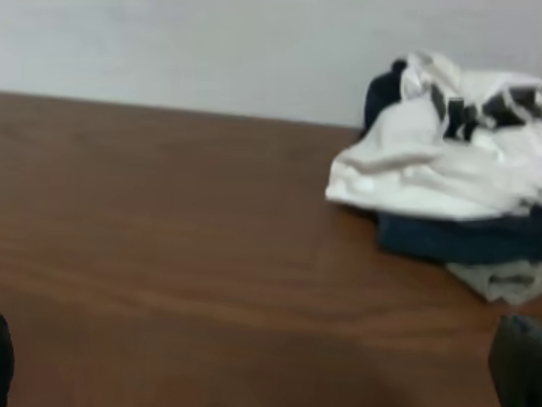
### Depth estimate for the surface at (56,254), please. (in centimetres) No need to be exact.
Close to 37 cm.

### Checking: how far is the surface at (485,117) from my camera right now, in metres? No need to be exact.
The surface at (485,117) sits about 0.44 m away.

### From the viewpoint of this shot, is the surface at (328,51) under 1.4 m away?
yes

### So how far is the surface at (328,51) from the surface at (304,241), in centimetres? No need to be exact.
Around 27 cm, point to point.

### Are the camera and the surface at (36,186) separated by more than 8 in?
yes

